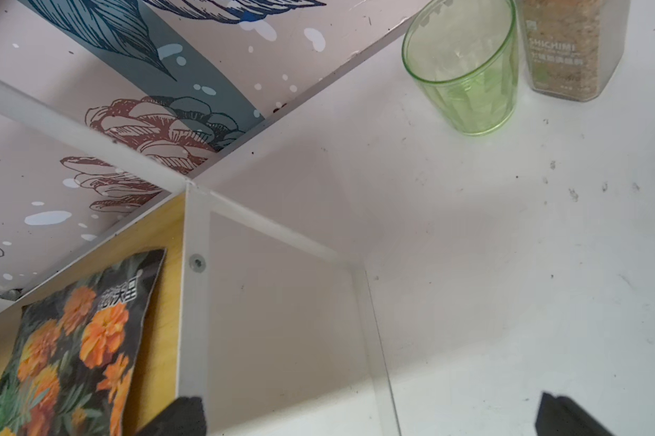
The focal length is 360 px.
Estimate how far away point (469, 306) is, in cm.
24.4
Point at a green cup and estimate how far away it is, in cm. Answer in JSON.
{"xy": [457, 81], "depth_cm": 21.8}
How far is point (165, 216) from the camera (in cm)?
15.8
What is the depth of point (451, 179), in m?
0.284
